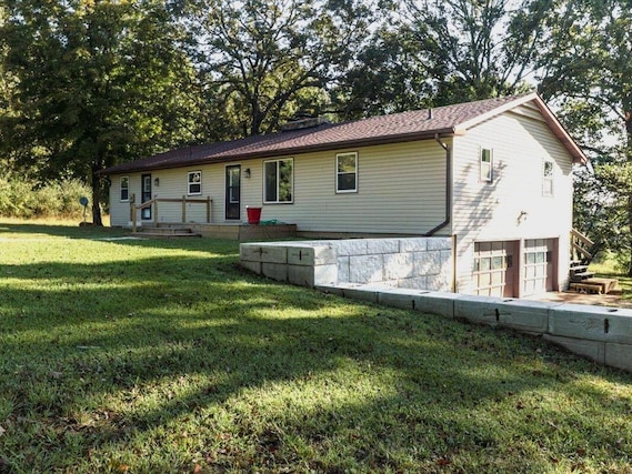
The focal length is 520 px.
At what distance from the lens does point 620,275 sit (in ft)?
68.1

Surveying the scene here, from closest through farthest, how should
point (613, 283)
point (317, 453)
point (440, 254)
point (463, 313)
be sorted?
point (317, 453) < point (463, 313) < point (440, 254) < point (613, 283)

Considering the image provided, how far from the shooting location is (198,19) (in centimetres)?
2469

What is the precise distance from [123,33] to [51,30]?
2.97 m

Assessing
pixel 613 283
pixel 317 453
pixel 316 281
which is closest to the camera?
pixel 317 453

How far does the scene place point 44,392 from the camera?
2991mm

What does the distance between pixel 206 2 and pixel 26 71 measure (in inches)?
331

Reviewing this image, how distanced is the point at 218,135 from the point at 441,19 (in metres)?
12.2

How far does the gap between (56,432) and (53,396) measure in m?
0.37

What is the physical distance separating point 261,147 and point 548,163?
27.4 feet

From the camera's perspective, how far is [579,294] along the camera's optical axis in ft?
49.1

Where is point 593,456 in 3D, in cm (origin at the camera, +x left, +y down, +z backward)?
(-156, 123, -291)

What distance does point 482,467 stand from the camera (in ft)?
8.74

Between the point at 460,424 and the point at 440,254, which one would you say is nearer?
the point at 460,424

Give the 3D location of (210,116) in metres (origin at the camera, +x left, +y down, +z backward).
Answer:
(5.44, -6.25, -26.86)

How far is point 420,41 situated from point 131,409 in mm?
23293

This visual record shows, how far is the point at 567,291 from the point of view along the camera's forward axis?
51.8ft

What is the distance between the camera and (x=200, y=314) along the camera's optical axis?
4.84 meters

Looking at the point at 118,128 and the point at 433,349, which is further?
the point at 118,128

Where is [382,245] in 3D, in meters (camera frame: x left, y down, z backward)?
(-1.03, 0.14, -8.03)

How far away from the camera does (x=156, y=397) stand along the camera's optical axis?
121 inches

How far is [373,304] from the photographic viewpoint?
5.97 metres
